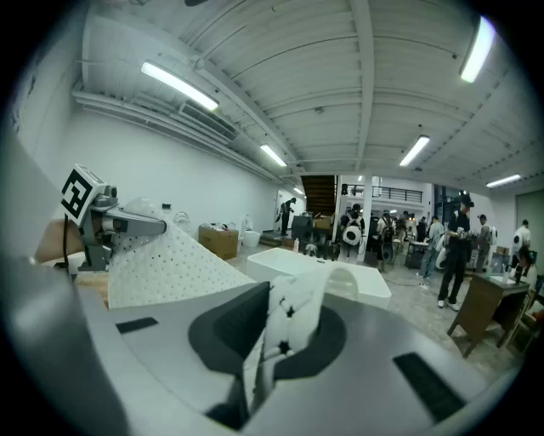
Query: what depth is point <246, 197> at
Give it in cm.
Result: About 441.9 centimeters
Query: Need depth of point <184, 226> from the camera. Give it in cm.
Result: About 246.8 centimeters
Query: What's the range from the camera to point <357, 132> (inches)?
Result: About 81.1 inches
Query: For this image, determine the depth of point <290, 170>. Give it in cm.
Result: About 486.4 centimeters
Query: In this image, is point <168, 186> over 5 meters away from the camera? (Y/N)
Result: N
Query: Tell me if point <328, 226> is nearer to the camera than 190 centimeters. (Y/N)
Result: N
